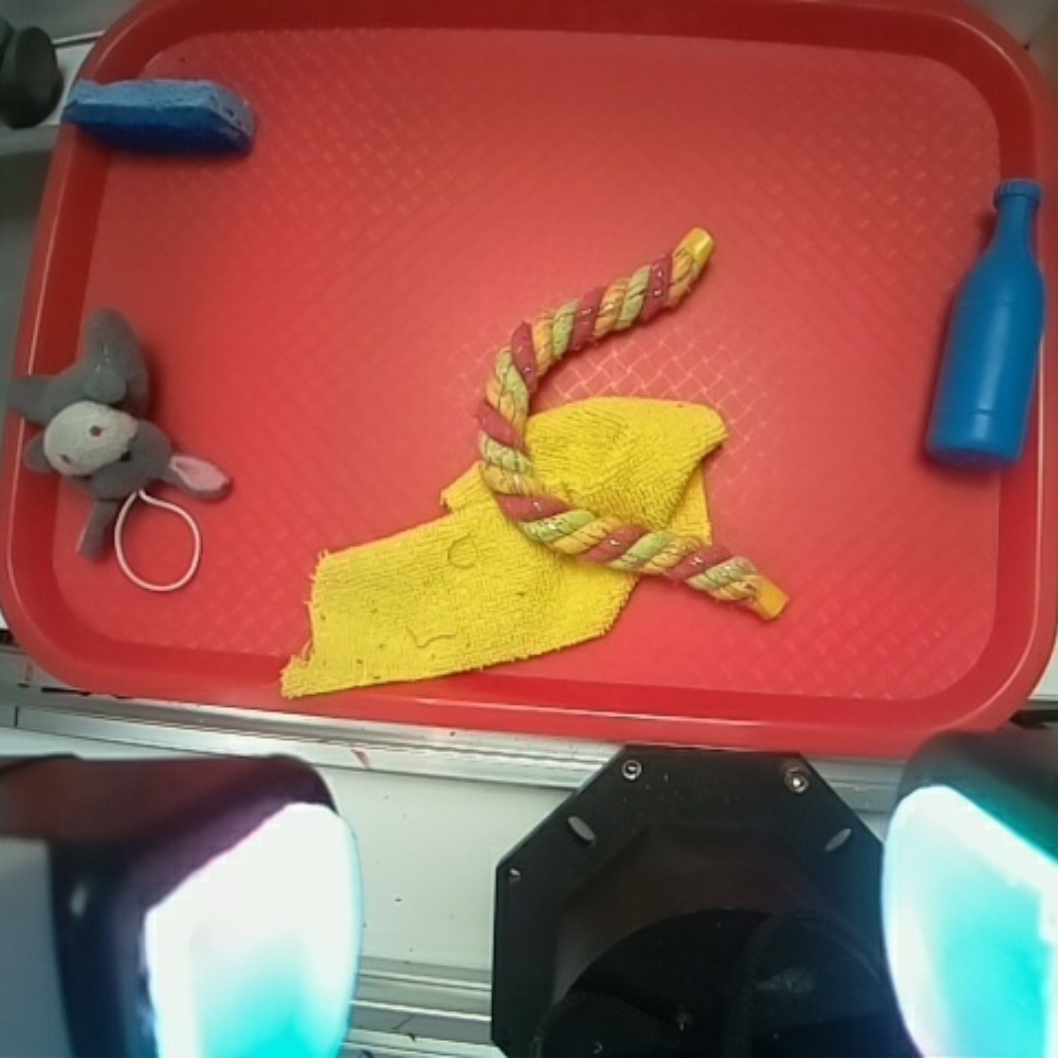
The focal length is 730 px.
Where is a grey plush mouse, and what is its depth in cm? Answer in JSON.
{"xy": [104, 433], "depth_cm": 25.3}
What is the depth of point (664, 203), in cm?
28.7
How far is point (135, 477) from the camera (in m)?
0.269
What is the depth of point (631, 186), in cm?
28.9
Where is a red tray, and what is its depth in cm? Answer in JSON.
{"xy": [810, 397], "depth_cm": 28.0}
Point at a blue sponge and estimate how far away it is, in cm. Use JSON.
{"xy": [162, 113], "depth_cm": 27.9}
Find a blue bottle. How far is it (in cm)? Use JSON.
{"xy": [986, 333], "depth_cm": 25.4}
